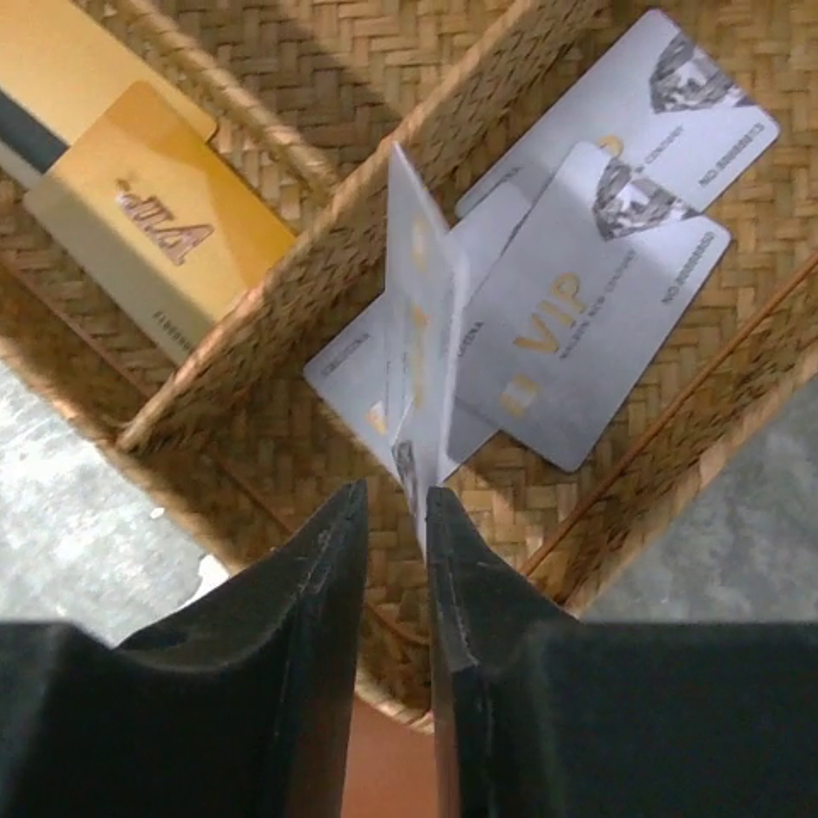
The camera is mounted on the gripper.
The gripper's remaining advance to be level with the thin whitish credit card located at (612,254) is 93 mm.
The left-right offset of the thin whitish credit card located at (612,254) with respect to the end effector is 62 mm right.
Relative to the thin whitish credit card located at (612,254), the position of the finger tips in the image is lower.
